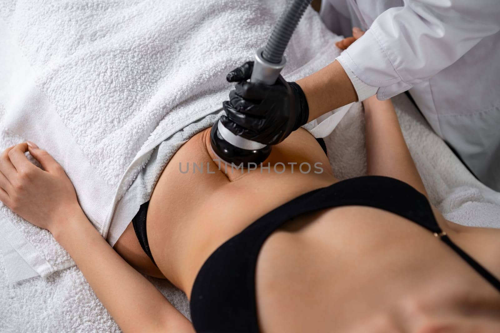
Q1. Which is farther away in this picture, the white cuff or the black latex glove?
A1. white cuff

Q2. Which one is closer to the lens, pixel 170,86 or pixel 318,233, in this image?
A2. pixel 318,233

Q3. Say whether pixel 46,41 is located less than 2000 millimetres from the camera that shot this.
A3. Yes.

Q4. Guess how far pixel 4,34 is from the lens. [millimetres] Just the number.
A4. 1081

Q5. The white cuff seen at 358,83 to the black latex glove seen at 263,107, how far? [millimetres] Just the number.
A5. 240

